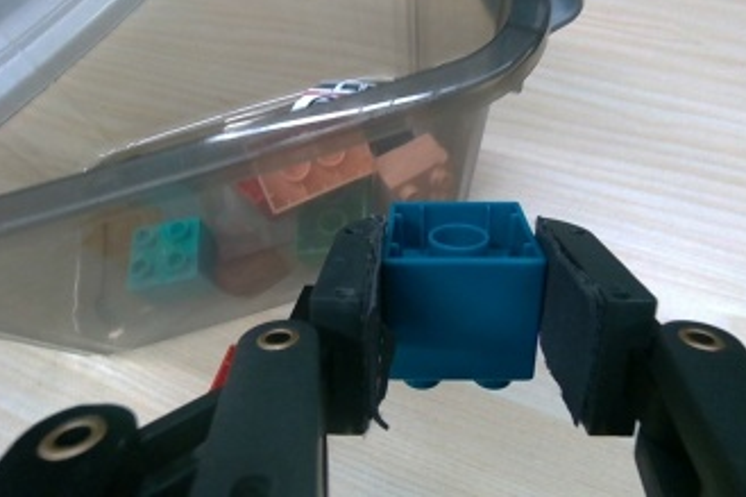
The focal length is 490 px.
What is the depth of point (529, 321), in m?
0.090
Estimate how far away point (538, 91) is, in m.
0.286
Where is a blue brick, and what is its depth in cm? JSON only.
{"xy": [461, 275], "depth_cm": 8.9}
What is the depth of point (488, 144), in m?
0.271
